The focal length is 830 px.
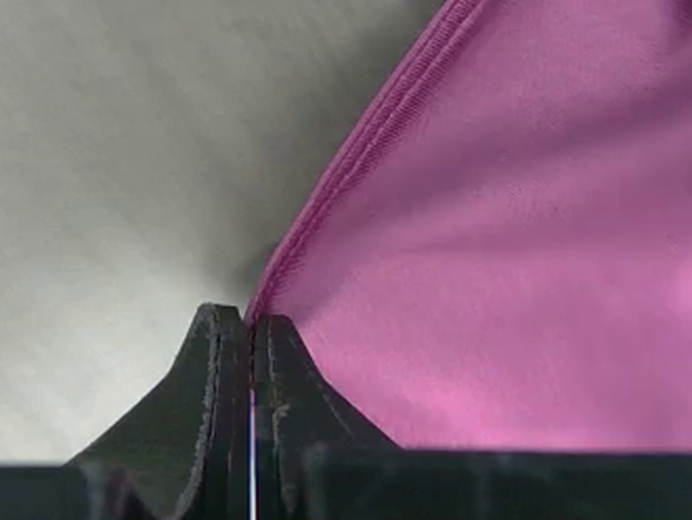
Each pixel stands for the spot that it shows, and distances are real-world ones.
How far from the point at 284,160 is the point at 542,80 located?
1.83 inches

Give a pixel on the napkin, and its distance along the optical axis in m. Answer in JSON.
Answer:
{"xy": [602, 210], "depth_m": 0.153}

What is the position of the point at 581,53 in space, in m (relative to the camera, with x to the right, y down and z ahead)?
(0.038, -0.034, 0.138)

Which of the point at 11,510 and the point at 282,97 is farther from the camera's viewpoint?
the point at 282,97

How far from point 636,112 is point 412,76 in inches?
1.53

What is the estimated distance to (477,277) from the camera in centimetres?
15.7

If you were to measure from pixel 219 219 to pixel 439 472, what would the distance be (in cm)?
12.3

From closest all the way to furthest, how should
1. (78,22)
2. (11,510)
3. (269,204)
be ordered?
(11,510) → (78,22) → (269,204)

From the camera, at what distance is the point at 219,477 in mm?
83

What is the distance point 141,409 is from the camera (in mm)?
100

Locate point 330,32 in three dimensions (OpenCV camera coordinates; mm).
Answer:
(-3, -39, 139)

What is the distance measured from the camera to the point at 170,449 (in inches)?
3.40

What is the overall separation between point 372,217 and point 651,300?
0.187 feet

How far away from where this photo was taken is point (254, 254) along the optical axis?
15.9 centimetres

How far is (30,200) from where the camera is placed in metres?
0.148

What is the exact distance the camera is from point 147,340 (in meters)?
0.166

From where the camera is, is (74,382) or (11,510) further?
(74,382)

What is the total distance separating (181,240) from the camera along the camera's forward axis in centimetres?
15.5
